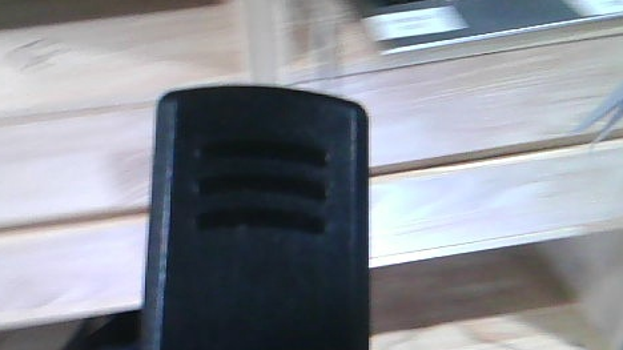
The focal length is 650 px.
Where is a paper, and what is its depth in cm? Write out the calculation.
Pixel: (442, 19)
Edges: (370, 29), (461, 16)
Apparent size = √((461 − 370)² + (29 − 16)²) = 92 px
Physical size ≈ 9.2 cm
Distance = focal length × physical size / apparent size = 650 × 9.2 / 92 = 65.0 cm
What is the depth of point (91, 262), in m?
0.78
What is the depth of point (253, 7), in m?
0.52
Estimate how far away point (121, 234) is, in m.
0.74
